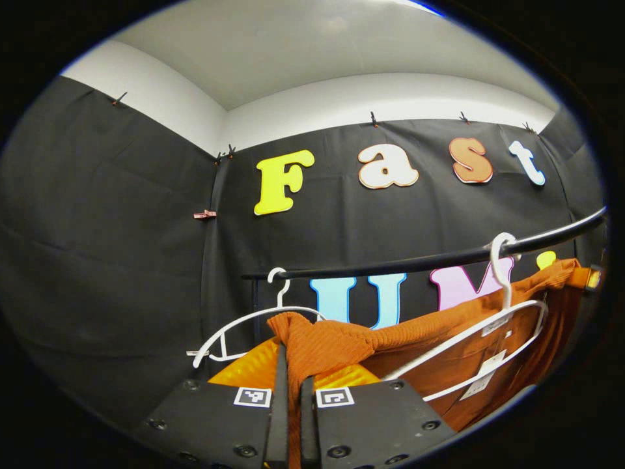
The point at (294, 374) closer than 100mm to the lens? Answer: yes
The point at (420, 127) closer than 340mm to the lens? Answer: no
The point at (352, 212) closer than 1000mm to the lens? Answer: yes
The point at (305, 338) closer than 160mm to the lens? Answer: yes
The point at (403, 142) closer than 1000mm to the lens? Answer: yes
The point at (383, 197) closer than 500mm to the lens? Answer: no
